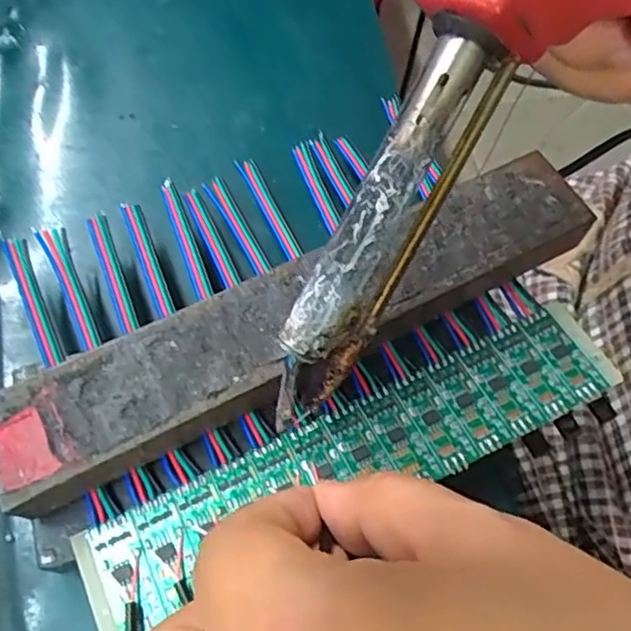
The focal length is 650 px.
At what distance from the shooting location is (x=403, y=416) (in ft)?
0.646

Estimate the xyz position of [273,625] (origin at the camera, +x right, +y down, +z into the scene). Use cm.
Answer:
(-0.6, 4.6, 9.7)

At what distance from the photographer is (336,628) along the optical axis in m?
0.093

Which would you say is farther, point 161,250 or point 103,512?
point 161,250

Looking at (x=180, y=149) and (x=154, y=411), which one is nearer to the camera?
(x=154, y=411)

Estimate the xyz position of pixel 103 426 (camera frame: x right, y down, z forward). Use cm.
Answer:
(-5.5, 2.9, 17.1)

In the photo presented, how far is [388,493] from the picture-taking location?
0.150 meters

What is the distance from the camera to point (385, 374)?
0.203 metres

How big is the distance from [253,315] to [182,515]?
5.9cm

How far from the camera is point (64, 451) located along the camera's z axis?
0.168 meters

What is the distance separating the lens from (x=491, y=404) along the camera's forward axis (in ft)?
0.651

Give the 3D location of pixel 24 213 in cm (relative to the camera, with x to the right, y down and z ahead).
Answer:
(-10.6, -3.7, 23.7)

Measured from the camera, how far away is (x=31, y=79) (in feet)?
0.853

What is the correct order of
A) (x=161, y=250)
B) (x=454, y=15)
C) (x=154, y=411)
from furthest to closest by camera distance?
(x=161, y=250), (x=154, y=411), (x=454, y=15)

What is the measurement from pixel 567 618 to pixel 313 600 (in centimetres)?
3.8

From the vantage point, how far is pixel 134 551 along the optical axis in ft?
0.578

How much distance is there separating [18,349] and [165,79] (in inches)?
4.91

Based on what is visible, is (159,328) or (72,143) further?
(72,143)

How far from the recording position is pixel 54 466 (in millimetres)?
166

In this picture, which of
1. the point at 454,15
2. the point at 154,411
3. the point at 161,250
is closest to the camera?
the point at 454,15

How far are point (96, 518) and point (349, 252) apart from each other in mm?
102

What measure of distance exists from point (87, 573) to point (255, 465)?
5.2 cm
